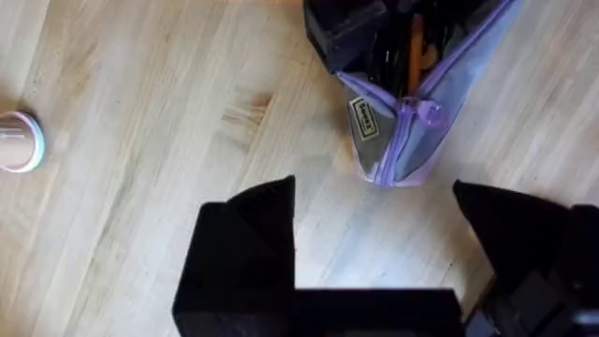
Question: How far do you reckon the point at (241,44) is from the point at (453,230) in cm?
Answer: 30 centimeters.

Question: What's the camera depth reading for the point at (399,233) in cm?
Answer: 36 centimeters.

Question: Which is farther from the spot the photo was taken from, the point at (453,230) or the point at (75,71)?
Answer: The point at (75,71).

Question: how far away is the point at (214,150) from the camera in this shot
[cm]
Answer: 40 centimeters.

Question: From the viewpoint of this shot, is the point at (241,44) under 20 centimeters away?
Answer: No.

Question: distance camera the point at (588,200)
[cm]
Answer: 32 centimeters.

